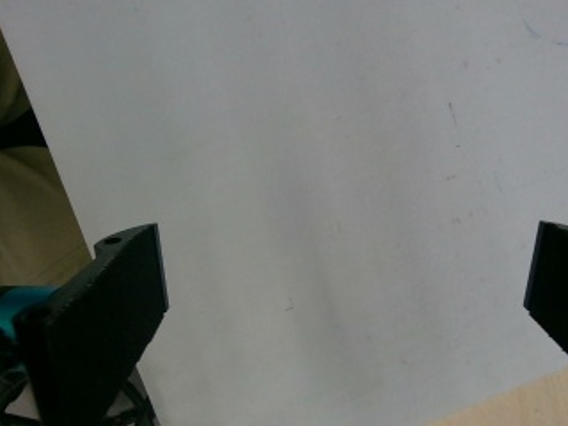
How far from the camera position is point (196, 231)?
23.4 centimetres

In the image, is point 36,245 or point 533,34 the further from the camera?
point 36,245

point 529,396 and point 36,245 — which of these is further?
point 36,245

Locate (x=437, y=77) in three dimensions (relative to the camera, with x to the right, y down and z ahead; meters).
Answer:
(0.095, -0.084, 0.233)

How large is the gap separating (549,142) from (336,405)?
212 mm

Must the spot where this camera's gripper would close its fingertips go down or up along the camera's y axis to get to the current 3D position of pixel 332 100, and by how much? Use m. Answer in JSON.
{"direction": "up", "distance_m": 0.075}

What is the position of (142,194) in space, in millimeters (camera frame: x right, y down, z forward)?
(-84, -11, 234)

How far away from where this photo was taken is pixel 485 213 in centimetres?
23.4

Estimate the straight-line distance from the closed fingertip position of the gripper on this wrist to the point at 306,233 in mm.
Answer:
123

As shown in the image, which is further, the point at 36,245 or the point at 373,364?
the point at 36,245

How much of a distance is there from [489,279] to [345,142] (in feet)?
0.41

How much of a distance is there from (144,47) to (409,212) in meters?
0.19

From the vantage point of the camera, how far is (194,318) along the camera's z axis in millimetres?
235

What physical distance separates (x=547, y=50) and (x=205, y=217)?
0.778 ft

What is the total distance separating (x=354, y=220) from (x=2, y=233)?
318 millimetres

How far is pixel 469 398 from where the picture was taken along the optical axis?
0.24 m

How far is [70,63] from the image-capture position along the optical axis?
9.15 inches

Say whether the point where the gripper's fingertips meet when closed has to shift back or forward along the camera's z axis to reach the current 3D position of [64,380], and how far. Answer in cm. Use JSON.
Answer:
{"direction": "back", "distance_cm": 5.2}

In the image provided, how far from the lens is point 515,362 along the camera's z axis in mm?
236

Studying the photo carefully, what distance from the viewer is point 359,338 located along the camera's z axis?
0.24 metres

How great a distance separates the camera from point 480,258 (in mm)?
235

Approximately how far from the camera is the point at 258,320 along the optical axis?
0.23 m

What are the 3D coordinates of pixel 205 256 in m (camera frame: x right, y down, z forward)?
(-0.047, 0.026, 0.234)

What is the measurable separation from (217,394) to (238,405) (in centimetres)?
1.5

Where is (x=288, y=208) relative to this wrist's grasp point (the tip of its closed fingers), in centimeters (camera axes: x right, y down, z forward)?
(-1.1, -0.9, 12.2)
